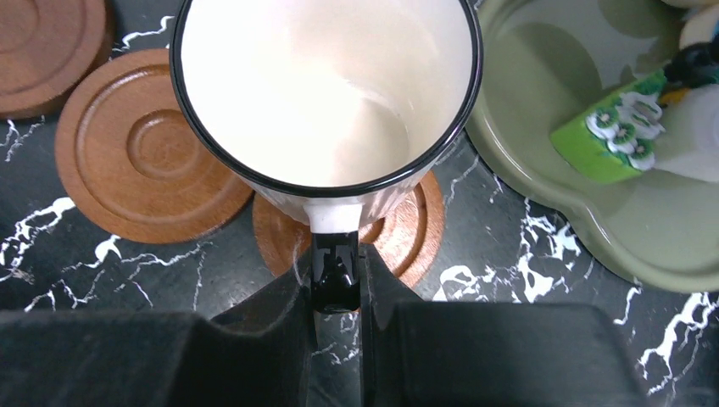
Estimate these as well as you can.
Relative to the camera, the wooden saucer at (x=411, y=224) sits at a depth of 217 mm.
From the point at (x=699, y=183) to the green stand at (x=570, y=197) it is 108 mm.
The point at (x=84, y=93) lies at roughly 196 mm from the camera.
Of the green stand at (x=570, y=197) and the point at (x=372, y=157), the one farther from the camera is the green stand at (x=570, y=197).
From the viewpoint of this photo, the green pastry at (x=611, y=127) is 203 mm away.
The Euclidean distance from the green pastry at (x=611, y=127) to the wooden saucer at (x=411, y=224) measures 124 mm.
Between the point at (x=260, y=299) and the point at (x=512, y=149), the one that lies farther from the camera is the point at (x=512, y=149).
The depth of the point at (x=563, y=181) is 235 mm.
